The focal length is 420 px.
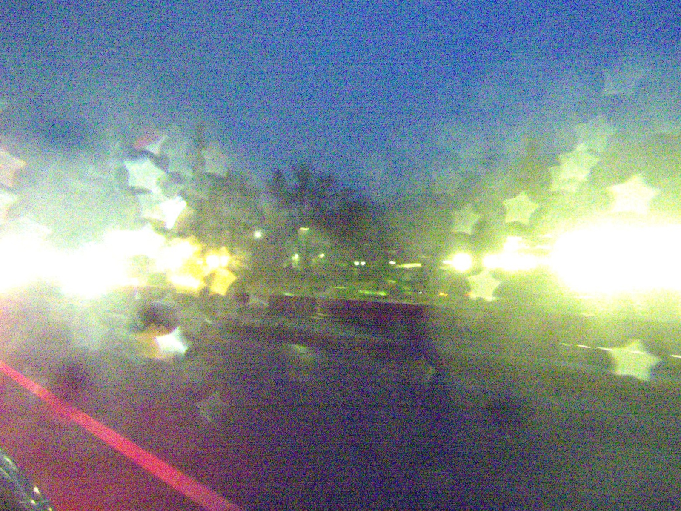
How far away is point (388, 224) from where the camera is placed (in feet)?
190

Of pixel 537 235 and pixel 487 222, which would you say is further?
pixel 487 222

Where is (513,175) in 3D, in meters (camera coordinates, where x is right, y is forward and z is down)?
(16.88, 41.33, -7.62)

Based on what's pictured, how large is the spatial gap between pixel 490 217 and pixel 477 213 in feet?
8.08

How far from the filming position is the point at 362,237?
65121mm

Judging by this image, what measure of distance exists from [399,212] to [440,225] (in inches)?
275

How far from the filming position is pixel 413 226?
52.2m

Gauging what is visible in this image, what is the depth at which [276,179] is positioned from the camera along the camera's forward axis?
245ft

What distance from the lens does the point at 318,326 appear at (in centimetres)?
2043

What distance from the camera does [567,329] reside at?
17.7 feet

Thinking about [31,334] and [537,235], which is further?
[537,235]

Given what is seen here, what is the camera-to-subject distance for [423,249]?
49.1 m

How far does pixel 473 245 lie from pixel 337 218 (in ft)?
109

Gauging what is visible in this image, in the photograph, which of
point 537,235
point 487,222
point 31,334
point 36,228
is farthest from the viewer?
point 36,228

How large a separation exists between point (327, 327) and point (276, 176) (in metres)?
60.2

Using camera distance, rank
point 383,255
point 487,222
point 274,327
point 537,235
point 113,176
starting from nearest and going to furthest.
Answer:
point 113,176 < point 274,327 < point 537,235 < point 487,222 < point 383,255

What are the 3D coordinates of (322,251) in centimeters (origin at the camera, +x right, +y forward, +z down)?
(-298, 7248, -73)

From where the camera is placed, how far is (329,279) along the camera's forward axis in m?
48.2

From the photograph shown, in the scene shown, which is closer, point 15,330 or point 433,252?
point 15,330

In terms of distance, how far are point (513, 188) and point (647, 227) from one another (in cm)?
3042

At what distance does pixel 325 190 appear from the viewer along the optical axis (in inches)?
2949

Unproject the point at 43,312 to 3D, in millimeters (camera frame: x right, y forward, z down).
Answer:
(-9748, 14052, 1818)

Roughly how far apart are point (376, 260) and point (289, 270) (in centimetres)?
1256
